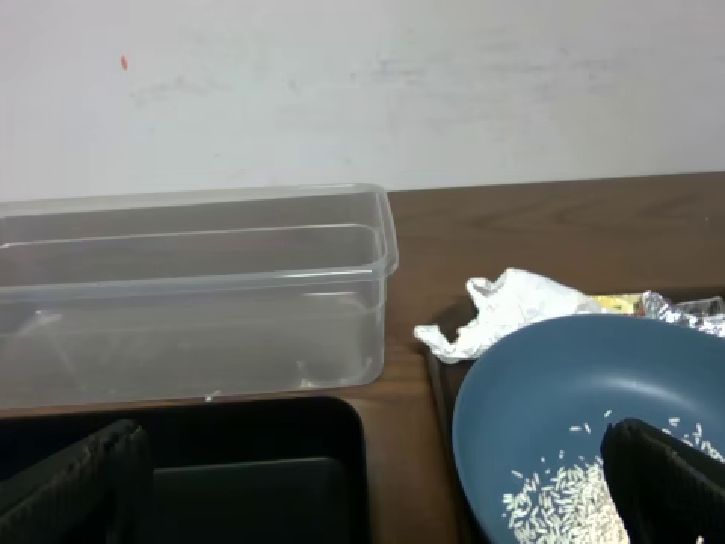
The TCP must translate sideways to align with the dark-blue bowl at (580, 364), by 13.0 cm right.
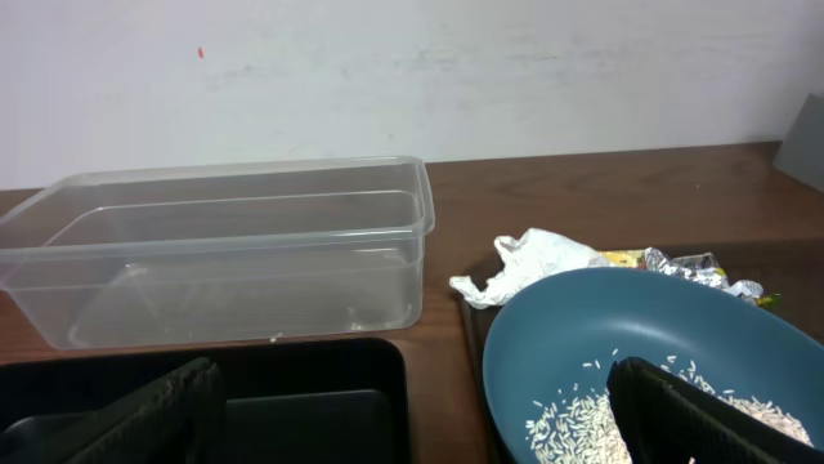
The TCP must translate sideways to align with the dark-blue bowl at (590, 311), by 13.0 cm right.
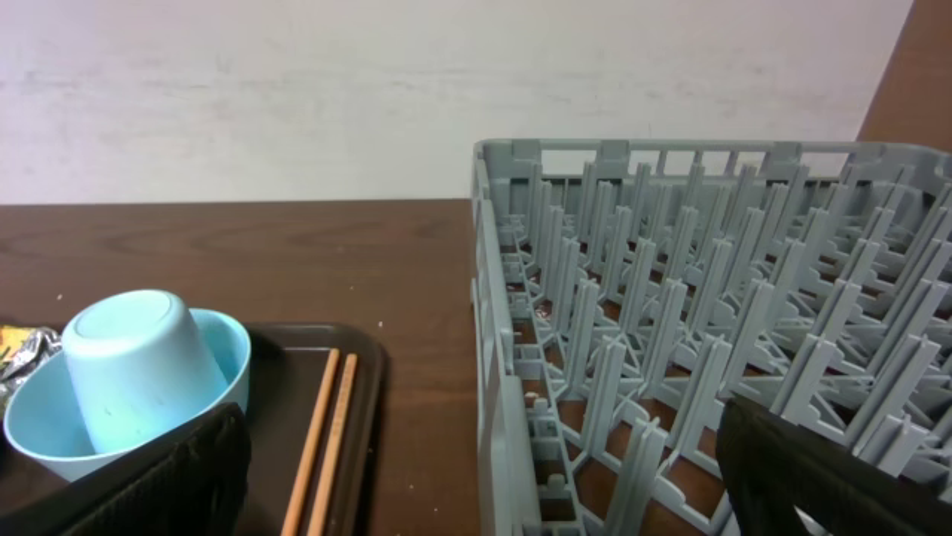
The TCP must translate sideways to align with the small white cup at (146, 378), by 16.9 cm left.
